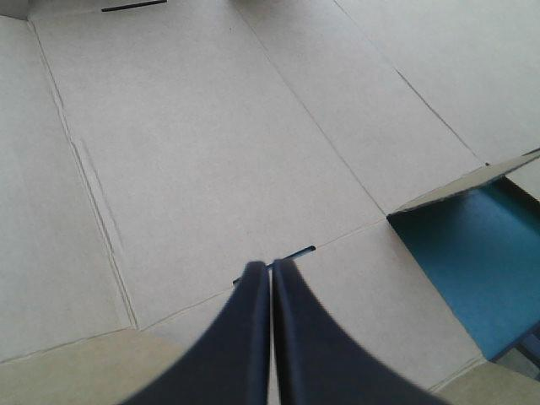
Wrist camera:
Depth of point (405, 302) from the viewer? Give it in millimeters. No need to be exact. About 277 mm.
Depth of point (380, 113) from the viewer? Give it in millimeters. No need to be exact. About 371 mm.
Depth of point (436, 162) from the viewer? Give it in millimeters. No need to be exact. About 351 mm.
Depth of point (369, 196) from the viewer? Give it in millimeters. No need to be exact. About 320 mm.
Depth of point (64, 203) from the viewer? Give it in millimeters. No need to be exact. About 274 mm.
Depth of point (303, 386) from the viewer? Give it in millimeters. No need to be exact. About 61 mm.
At what distance from the camera does point (21, 278) appear? Give it in millimeters. No need to be exact. About 244 mm.
how far is point (380, 113) from point (436, 162) in real life
Give it in millimeters. No need to be exact. About 64 mm.
